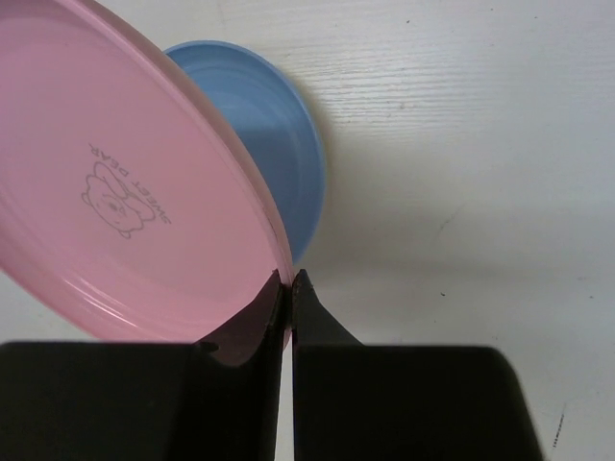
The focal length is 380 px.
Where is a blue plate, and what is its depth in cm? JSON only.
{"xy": [257, 100], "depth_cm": 29.6}
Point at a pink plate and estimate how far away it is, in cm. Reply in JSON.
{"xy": [141, 228], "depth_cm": 17.3}
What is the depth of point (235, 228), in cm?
15.1
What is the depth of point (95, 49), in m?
0.124
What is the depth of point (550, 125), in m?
0.253
